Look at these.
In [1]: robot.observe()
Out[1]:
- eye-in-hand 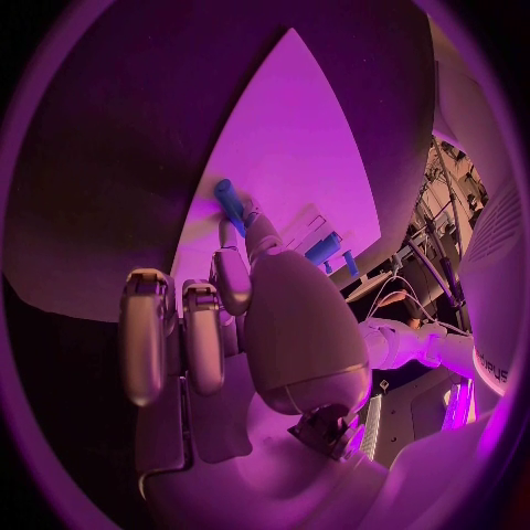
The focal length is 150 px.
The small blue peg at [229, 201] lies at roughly 4in from the camera.
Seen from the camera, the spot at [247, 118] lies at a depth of 3in.
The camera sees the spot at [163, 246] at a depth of 5in.
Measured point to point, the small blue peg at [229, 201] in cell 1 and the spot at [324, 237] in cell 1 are 5in apart.
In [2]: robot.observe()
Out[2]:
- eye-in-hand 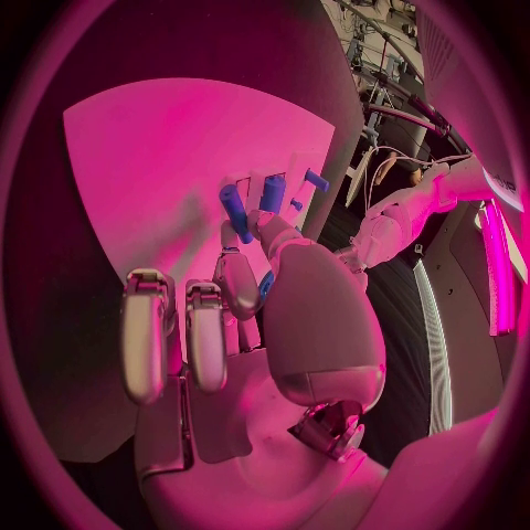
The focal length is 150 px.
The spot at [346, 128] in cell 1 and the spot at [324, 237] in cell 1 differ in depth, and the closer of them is the spot at [346, 128] in cell 1.
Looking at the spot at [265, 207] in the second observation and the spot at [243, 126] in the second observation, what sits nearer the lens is the spot at [243, 126] in the second observation.
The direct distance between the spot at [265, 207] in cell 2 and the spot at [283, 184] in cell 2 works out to 1in.
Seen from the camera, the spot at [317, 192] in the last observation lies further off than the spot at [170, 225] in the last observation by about 11in.
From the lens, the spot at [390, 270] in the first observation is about 48in away.
